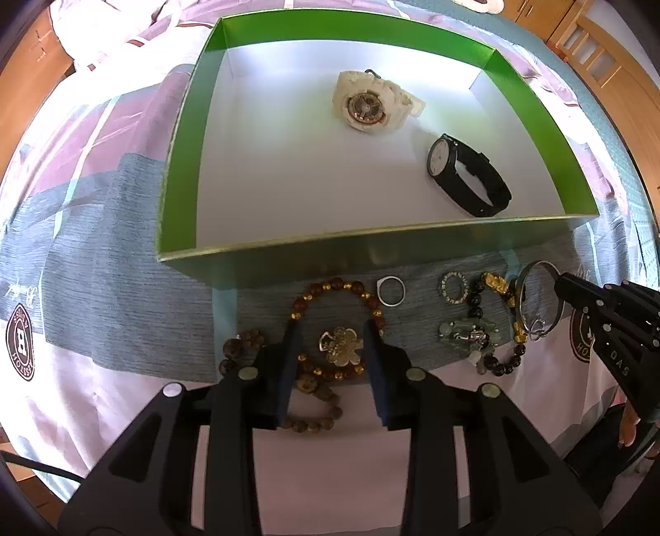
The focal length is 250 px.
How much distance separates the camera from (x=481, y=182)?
0.580 feet

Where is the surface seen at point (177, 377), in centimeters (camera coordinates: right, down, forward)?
(-9.2, 6.9, 12.1)

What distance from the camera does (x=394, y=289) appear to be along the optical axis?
15.0 cm

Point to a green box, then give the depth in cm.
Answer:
[181,136], 8.7 cm

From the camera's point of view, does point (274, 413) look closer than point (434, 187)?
Yes

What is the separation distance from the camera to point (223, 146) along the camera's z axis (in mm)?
158

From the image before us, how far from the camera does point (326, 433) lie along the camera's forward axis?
124 millimetres

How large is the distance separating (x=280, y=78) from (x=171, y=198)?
7.01 inches

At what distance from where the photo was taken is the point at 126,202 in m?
0.133

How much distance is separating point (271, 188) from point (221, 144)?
0.177ft

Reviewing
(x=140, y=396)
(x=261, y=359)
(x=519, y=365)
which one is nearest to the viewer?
(x=261, y=359)

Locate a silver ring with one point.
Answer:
(390,290)

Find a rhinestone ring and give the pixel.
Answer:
[453, 287]

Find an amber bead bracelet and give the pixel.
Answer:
(338, 288)

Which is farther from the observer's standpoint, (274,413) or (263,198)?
(263,198)

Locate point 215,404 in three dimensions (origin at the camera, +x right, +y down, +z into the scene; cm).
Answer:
(-3.3, 4.2, 6.1)

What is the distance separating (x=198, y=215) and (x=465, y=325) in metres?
0.169

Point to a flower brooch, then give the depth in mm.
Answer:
(340, 345), 138 mm

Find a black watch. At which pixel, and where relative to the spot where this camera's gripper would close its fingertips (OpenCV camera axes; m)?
(468, 175), offset (0.115, -0.107, 0.048)

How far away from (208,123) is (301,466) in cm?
21.6

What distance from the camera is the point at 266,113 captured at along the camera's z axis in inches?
6.79

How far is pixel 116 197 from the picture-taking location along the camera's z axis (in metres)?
0.128

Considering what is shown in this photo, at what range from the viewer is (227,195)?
0.498ft
